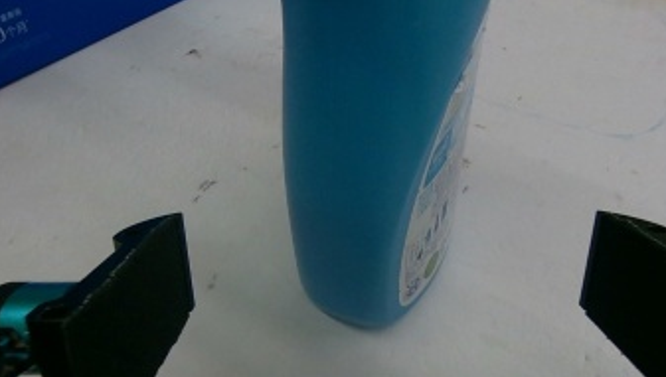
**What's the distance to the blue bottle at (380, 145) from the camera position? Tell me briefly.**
Depth: 9.9 cm.

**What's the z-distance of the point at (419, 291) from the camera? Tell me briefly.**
Roughly 15.9 cm.

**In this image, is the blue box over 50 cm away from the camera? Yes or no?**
No

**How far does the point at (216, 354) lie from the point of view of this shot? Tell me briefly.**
Approximately 15.5 cm.

